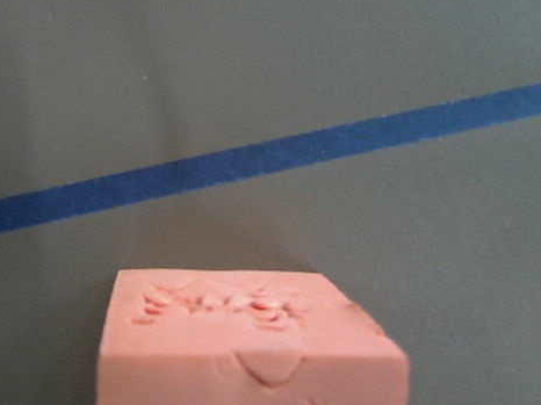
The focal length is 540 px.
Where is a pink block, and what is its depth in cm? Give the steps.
Pixel: (196, 340)
Endpoints: (102, 340), (389, 340)
Apparent size = 389 - 102 = 287 px
Physical size ≈ 6.0 cm
Distance = focal length · physical size / apparent size = 540 · 6.0 / 287 = 11.3 cm
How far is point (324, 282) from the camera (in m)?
0.155
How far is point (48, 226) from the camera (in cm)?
15.6
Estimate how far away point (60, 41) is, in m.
0.155
